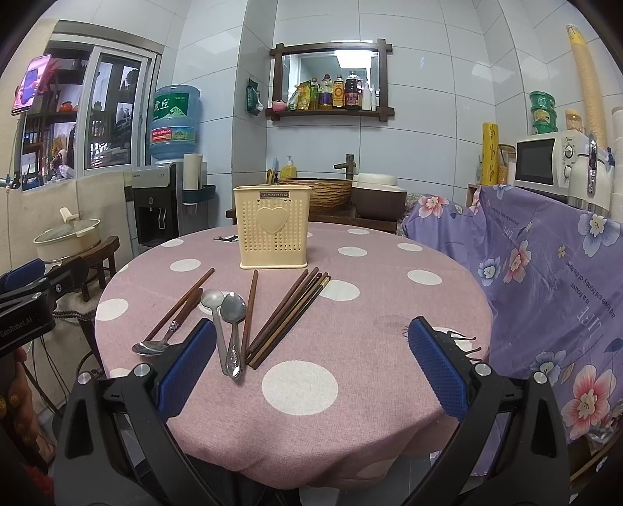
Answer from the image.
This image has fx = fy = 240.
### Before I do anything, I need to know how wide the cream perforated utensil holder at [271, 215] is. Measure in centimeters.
about 13.0cm

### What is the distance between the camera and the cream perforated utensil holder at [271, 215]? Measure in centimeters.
about 42.2cm

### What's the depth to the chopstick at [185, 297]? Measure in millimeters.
about 327mm

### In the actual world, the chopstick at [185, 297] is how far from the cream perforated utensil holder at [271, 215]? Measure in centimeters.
about 20.7cm

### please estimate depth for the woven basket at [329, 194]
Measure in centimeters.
about 102.5cm

